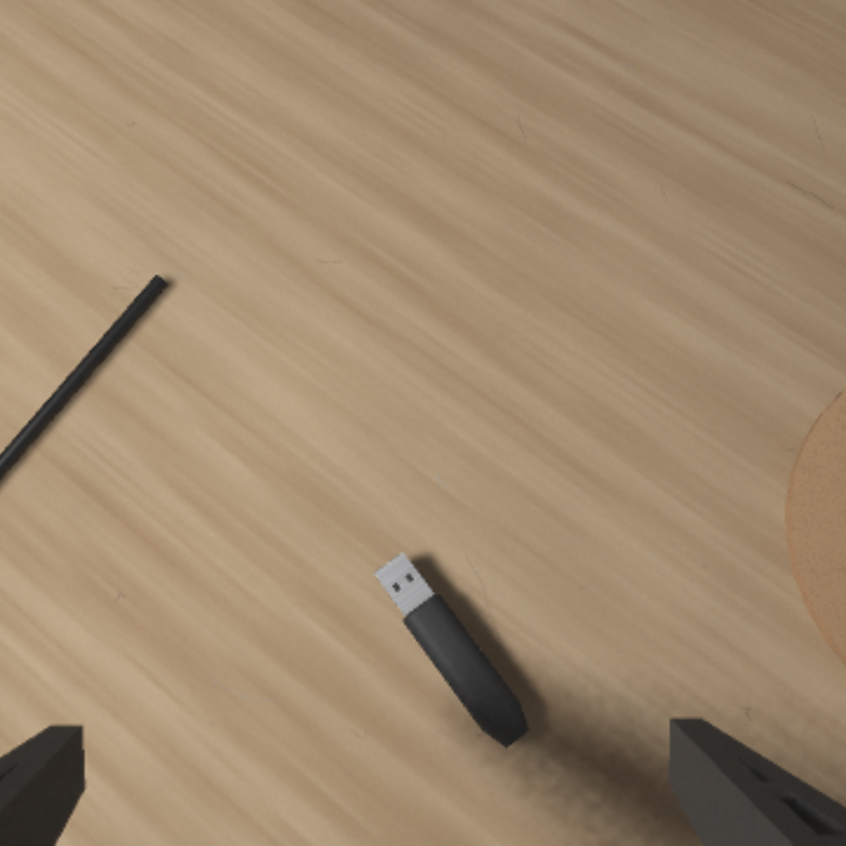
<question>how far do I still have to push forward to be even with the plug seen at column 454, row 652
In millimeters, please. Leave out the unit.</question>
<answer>73</answer>
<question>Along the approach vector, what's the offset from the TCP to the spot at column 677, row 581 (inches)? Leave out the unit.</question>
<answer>3.4</answer>
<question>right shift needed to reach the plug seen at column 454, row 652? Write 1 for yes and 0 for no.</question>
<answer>1</answer>
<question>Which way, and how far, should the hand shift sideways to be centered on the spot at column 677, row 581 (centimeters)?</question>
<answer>right: 6.8</answer>
